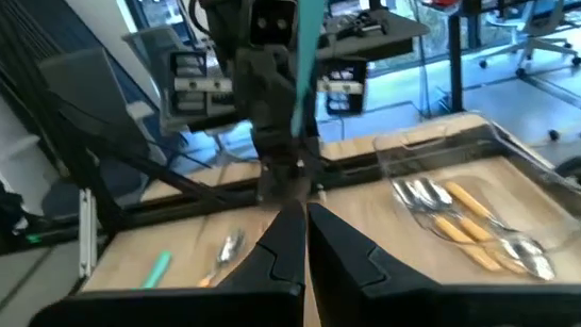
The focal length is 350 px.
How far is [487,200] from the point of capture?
507 mm

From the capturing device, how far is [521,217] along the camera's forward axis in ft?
1.52

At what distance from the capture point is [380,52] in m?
0.92

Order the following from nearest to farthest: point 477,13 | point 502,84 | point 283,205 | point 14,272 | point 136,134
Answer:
point 283,205, point 136,134, point 477,13, point 14,272, point 502,84

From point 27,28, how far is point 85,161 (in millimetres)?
2407

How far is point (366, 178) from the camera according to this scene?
620 mm

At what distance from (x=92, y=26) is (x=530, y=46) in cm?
377.4

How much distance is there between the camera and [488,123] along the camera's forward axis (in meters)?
0.64

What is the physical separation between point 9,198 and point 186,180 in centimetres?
39.1

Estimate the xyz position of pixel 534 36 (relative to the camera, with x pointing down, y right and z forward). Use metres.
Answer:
(-1.020, 1.963, 2.791)

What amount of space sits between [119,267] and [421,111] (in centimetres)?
250.3

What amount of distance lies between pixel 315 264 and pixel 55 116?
24.54 inches

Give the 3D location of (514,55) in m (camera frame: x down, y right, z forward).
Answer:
(-0.980, 2.038, 3.160)

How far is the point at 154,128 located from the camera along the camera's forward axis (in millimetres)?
2229

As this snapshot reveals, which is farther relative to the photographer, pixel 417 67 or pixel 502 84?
pixel 417 67

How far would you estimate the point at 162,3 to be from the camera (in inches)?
127.83

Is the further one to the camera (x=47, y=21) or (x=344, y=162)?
(x=47, y=21)

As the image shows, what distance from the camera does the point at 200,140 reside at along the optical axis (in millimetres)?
2982

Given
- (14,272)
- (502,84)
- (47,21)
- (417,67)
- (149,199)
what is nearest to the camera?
(149,199)

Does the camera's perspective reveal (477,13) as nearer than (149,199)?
No

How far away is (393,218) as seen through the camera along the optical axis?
525mm

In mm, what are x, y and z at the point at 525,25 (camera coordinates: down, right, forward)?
(-1106, 1873, 2767)

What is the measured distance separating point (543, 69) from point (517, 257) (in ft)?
10.36
